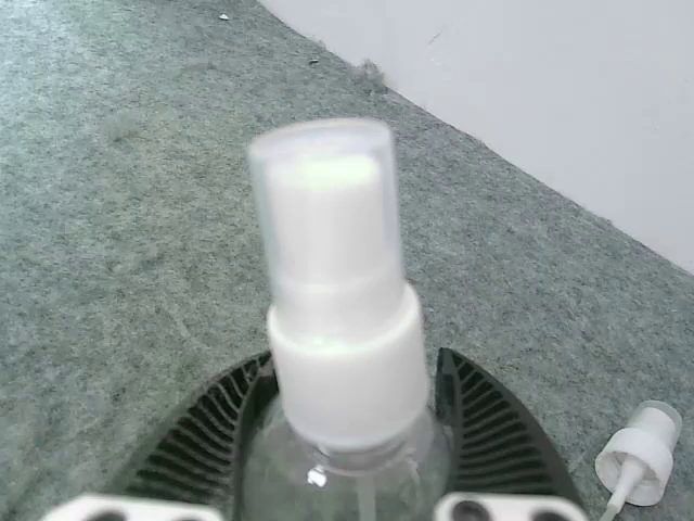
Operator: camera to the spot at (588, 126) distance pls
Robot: 29.7 centimetres
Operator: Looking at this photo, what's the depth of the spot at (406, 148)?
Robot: 33.0 centimetres
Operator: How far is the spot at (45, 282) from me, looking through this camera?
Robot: 21.0 centimetres
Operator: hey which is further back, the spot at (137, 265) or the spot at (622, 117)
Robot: the spot at (622, 117)
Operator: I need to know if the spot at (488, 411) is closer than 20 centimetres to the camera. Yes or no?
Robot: yes
